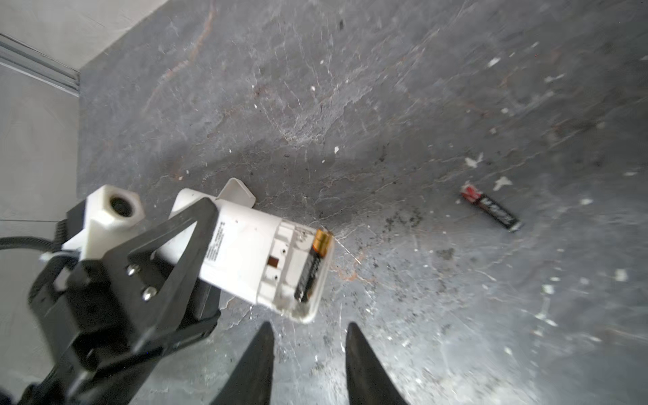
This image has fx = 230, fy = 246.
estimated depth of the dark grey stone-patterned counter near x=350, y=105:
22.1 centimetres
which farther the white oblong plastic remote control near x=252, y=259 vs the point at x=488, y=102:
The point at x=488, y=102
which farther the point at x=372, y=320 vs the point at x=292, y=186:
The point at x=292, y=186
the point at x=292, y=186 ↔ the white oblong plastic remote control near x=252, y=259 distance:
10.5 centimetres
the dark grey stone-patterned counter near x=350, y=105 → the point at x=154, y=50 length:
33.9 centimetres
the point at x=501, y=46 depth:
17.7 centimetres
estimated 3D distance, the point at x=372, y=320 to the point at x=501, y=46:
23.2 centimetres
